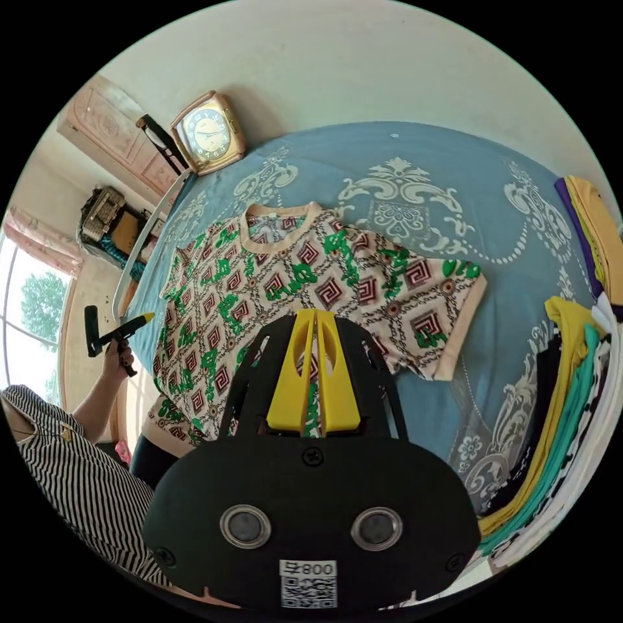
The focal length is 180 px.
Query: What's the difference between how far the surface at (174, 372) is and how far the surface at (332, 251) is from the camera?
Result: 6.5 centimeters
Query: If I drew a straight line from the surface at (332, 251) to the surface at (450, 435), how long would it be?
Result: 31.2 centimeters
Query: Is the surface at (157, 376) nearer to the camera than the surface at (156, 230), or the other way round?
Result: the surface at (157, 376)
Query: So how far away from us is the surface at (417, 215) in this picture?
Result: 25.1 centimeters
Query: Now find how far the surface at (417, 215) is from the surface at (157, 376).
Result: 69.0 centimeters
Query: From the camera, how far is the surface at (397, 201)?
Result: 27.0 centimeters
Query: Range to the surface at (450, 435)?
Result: 15.8 centimeters
